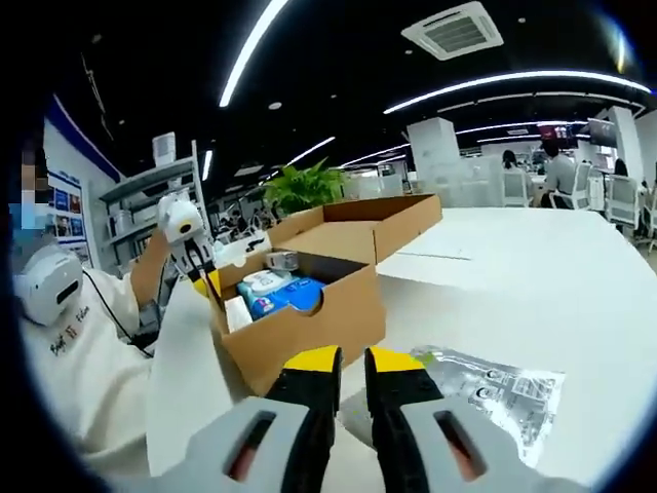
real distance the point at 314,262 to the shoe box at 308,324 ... 14.2 centimeters
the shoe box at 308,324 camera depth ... 16.6 centimeters
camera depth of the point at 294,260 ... 33.4 centimeters
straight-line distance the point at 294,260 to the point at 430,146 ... 560.6 centimeters
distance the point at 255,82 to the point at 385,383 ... 317.4 centimeters
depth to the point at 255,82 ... 198.8 centimeters
